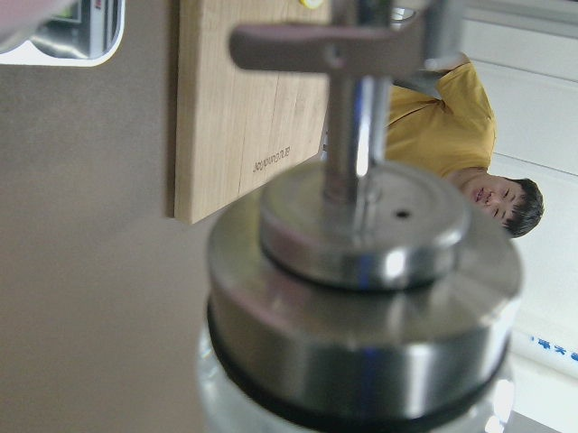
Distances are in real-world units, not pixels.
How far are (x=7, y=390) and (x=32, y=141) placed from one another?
14.3 cm

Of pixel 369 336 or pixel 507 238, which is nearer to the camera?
pixel 369 336

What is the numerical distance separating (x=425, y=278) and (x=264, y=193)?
2.36 inches

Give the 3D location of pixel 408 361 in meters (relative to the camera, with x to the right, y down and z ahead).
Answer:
(0.031, 0.039, 0.111)

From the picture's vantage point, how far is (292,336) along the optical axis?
11.4cm

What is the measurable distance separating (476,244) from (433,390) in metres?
0.057

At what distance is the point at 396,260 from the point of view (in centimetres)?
12.0

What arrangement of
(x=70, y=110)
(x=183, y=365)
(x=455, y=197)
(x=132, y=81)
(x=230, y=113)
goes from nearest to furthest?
1. (x=455, y=197)
2. (x=70, y=110)
3. (x=132, y=81)
4. (x=230, y=113)
5. (x=183, y=365)

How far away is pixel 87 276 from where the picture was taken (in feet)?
0.850

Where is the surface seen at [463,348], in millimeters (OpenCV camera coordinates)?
(48, 37, 116)

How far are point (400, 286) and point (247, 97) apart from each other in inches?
9.36

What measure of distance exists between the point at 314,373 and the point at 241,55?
0.302 ft

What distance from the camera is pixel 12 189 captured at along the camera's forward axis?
0.197 metres

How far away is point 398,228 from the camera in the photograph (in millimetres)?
129

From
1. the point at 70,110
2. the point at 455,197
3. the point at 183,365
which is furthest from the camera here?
the point at 183,365

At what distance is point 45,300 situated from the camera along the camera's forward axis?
0.237 meters

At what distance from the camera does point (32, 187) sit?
20.5 centimetres

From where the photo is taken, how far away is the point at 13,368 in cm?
23.2

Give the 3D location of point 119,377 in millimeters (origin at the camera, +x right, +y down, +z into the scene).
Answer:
(-133, 127, 327)

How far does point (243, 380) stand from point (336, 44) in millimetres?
104

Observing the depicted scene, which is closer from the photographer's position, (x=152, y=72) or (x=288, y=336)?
(x=288, y=336)

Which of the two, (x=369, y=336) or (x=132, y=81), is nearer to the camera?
(x=369, y=336)

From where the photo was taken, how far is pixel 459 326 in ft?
0.379
